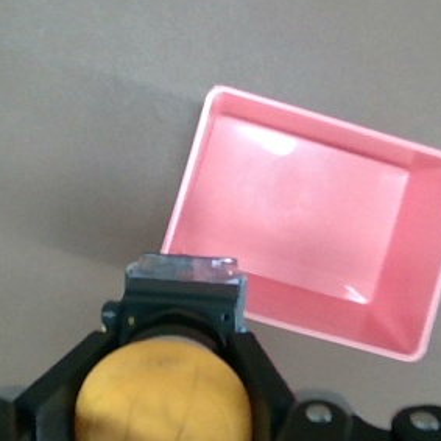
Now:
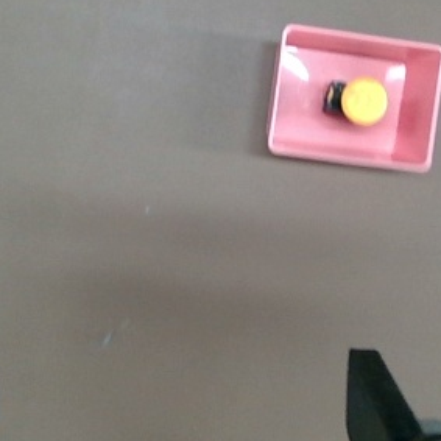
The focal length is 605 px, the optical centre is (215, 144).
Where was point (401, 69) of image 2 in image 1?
[401, 179]
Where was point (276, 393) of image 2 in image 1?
out of view
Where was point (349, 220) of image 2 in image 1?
hidden
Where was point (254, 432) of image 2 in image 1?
out of view
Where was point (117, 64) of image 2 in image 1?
out of view
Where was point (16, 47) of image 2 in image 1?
out of view
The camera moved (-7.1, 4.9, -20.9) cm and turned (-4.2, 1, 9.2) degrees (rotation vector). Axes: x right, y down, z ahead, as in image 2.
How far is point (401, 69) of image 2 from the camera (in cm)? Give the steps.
Same point in image 1: (401, 179)
Lens distortion: small
With the camera's turn undone = (401, 179) rotated by (4.2, -1, -9.2) degrees = (389, 106)
Disparity in y = 106 - 69 = 37 px
Pixels from centre = 106 - 144 = -38 px
Depth = (focal length * move down - pixels from centre * move ahead) / disparity = (605 * 4.9 - (-38) * (-20.9)) / 37 = (2964.5 - 794.2) / 37 = 2170.3 / 37 = 58.7 cm
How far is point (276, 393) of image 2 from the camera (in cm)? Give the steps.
Same point in image 1: out of view, so can't triangulate
Depth by eye ≈ 60.0 cm
